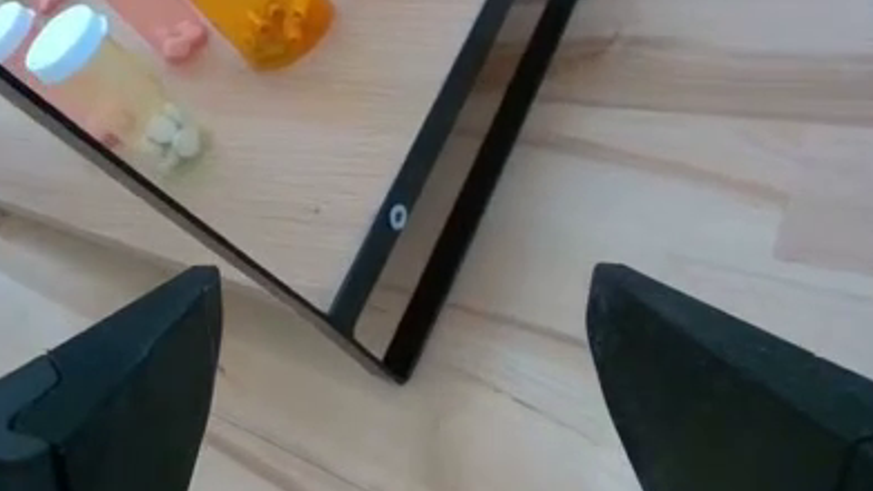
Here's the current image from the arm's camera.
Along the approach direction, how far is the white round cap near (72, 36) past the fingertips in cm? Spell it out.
Ten centimetres.

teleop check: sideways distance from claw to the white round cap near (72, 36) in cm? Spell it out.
Left by eight centimetres.

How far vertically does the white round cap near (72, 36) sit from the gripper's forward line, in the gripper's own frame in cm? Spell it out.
Up by two centimetres.

